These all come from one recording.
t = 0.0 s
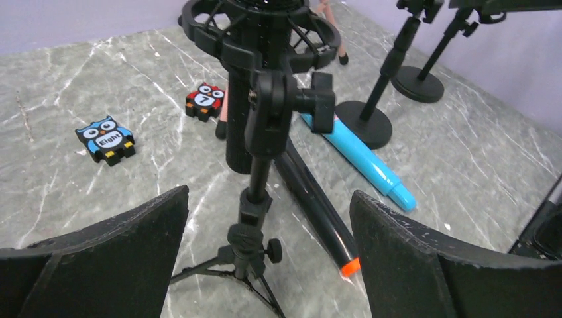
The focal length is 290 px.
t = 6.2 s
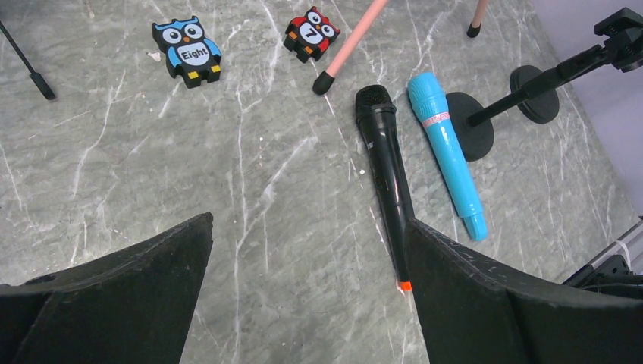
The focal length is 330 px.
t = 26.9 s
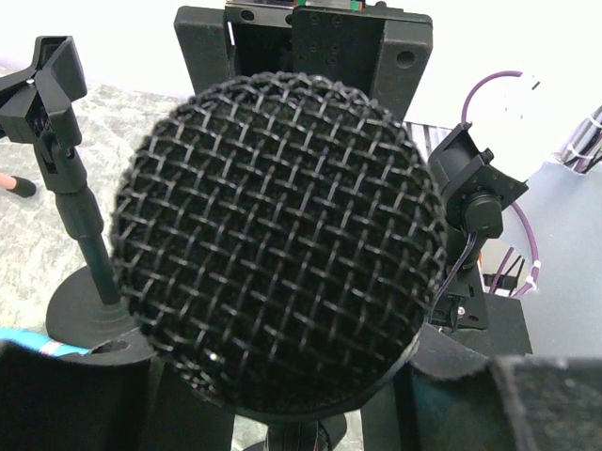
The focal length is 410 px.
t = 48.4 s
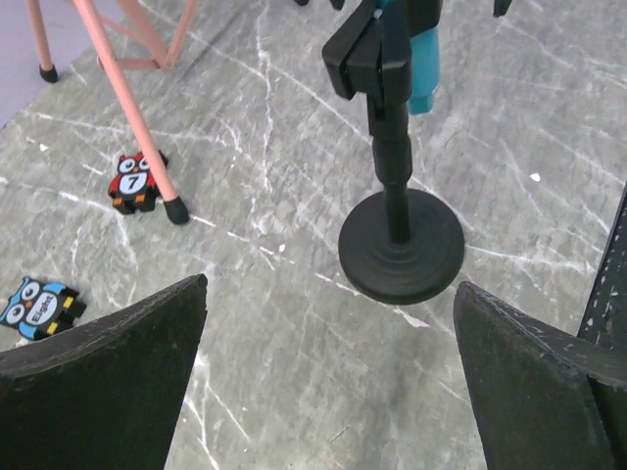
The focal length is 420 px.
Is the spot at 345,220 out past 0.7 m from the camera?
No.
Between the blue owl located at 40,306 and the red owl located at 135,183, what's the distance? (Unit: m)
0.146 m.
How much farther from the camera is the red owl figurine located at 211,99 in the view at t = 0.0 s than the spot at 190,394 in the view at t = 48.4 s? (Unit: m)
0.099 m.
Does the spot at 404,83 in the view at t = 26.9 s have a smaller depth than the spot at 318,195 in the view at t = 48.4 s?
Yes.
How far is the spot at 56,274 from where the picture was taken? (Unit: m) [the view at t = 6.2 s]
0.082 m.
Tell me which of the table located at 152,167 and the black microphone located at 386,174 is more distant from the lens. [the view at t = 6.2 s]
The black microphone.
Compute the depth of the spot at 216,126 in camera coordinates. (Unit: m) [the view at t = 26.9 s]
0.068 m.
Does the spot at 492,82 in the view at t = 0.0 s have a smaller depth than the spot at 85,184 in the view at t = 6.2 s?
No.
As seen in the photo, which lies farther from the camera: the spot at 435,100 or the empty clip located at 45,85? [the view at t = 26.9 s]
The spot at 435,100.
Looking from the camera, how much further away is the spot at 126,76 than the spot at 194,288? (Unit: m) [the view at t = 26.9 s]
0.624 m.
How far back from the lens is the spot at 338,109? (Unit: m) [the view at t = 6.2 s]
0.414 m.
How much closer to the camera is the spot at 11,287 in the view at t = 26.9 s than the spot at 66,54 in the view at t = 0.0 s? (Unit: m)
0.106 m.
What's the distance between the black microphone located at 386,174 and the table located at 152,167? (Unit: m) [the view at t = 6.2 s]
0.245 m.
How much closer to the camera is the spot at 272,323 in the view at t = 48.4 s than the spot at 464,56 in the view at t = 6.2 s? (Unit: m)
0.189 m.
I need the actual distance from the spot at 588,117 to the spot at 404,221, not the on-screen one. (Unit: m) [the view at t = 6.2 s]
0.590 m.
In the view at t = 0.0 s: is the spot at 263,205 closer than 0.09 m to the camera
No.
